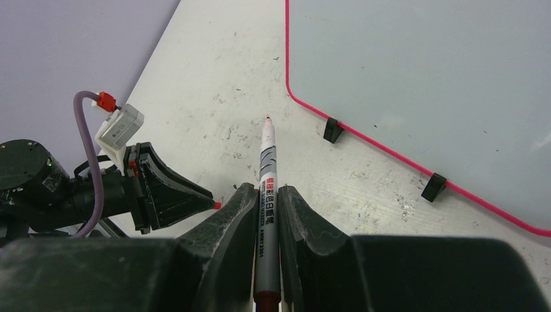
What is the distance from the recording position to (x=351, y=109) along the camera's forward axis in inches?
13.57

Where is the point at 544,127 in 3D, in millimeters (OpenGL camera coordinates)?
(197, 21, -203)

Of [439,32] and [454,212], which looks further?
[454,212]

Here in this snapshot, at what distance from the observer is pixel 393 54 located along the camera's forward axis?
0.897 feet

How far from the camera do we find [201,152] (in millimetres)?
531

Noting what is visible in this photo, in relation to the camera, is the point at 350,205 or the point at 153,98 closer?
the point at 350,205

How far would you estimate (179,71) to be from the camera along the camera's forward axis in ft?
2.219

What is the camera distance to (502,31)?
20.1 centimetres

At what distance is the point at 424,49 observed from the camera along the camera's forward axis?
24.8 centimetres

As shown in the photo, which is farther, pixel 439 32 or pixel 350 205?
pixel 350 205

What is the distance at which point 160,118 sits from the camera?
646mm

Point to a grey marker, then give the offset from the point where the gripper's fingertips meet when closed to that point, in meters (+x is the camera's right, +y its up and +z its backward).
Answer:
(266,163), offset (-0.001, 0.014, -0.009)

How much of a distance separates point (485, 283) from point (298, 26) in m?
0.374

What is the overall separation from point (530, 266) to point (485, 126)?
0.443 ft

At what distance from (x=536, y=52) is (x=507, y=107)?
0.136 ft

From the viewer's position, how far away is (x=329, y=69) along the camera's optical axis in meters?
0.347

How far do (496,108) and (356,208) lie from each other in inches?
7.00

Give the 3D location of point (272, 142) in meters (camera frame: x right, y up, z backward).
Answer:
(-0.001, 0.008, -0.174)
